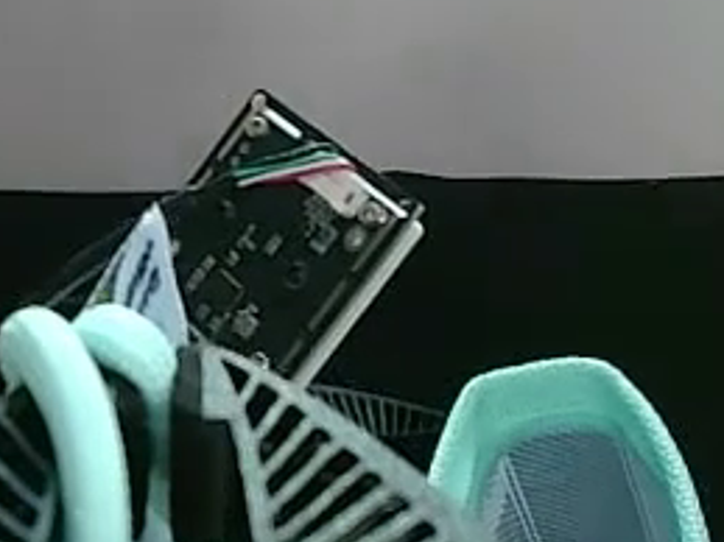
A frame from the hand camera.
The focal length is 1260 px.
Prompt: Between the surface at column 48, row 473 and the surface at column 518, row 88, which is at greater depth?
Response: the surface at column 518, row 88

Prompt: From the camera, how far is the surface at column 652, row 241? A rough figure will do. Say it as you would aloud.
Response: five hundred eighty-four millimetres

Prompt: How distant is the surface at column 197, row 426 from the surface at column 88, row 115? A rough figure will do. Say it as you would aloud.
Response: six hundred forty-two millimetres

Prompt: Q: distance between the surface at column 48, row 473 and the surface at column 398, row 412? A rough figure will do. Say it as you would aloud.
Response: four hundred forty-five millimetres

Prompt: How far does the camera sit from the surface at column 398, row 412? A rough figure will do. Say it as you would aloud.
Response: five hundred fifty-two millimetres

